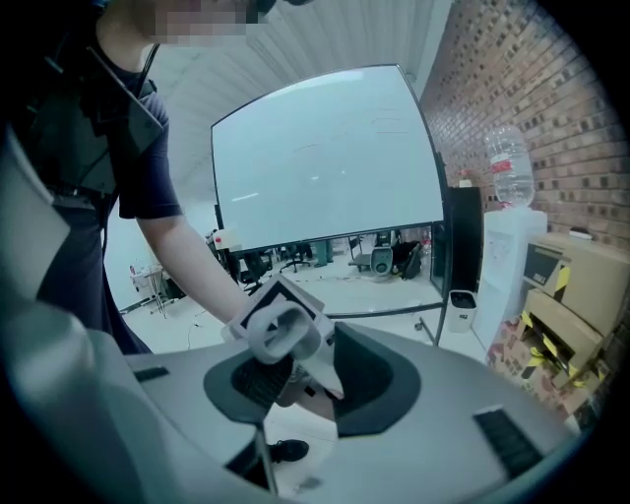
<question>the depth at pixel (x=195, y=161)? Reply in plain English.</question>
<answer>Pixel (x=195, y=161) sits about 254.8cm away.</answer>
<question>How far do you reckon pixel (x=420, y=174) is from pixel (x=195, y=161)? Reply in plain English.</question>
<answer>approx 412.9cm</answer>
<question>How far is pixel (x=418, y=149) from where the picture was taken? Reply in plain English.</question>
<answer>50.0cm from the camera.</answer>
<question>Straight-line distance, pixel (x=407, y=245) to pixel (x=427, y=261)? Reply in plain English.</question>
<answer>It comes to 47.0cm.</answer>
